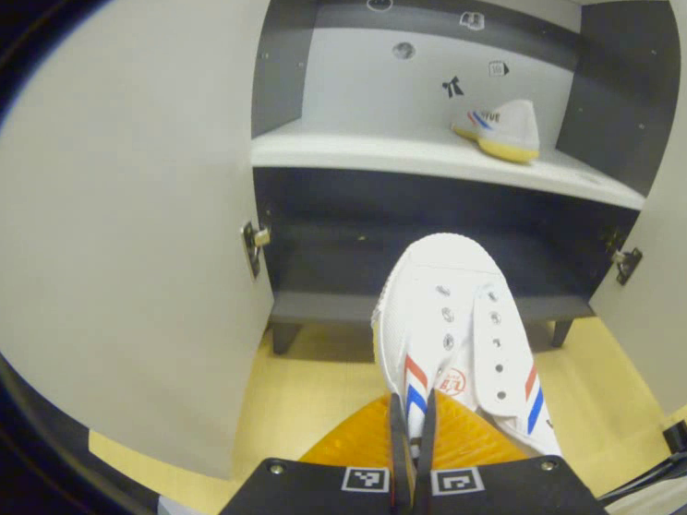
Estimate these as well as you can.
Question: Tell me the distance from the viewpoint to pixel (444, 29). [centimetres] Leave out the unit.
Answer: 27.5

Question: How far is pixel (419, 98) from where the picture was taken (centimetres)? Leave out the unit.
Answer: 35.7

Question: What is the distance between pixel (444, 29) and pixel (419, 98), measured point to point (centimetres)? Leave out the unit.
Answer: 13.2

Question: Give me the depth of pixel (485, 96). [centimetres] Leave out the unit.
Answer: 33.6

